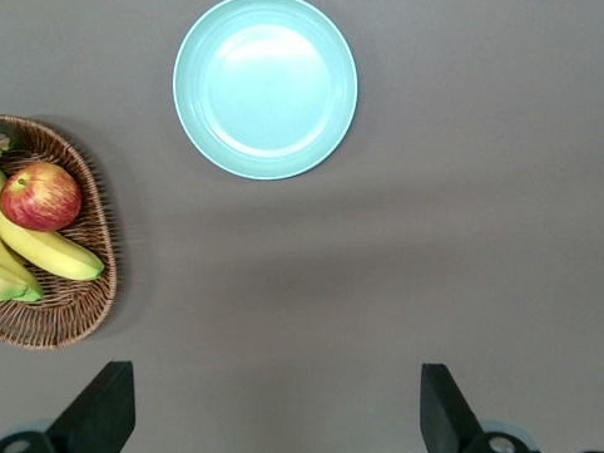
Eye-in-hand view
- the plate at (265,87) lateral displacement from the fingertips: left 0.040 m
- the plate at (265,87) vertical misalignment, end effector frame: up 0.142 m
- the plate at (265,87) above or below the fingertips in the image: above
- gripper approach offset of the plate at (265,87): 0.385 m
